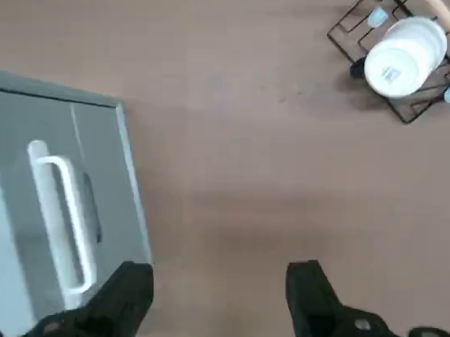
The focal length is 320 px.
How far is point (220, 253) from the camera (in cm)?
63.6
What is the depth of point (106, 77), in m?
0.601
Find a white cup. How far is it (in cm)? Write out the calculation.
Pixel: (412, 49)
Edge pixels: (383, 37), (428, 75)
Apparent size = sqrt((428 - 383)**2 + (75 - 37)**2) = 59 px
True size ~ 8.4 cm
Distance from the camera = focal length * true size / apparent size = 320 * 8.4 / 59 = 45.6 cm
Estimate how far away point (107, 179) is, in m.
0.522
